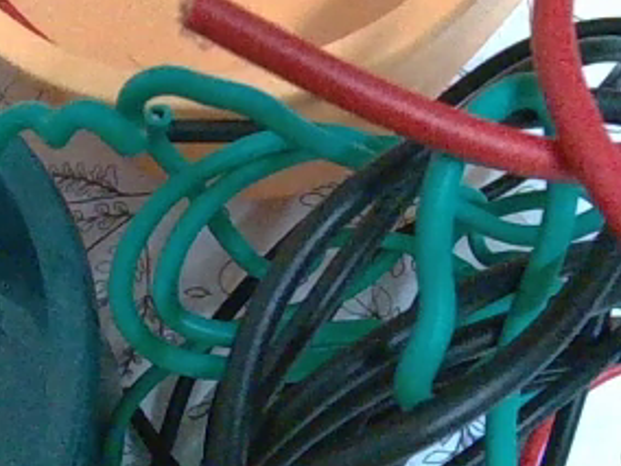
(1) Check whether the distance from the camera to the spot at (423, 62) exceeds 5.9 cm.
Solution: yes
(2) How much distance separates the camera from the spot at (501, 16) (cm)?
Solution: roughly 17 cm
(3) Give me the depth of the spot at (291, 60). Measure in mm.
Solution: roughly 63 mm
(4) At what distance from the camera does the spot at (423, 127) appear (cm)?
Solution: roughly 7 cm
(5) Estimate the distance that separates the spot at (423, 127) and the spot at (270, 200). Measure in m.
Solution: roughly 0.11 m
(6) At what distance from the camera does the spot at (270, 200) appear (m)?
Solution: roughly 0.18 m
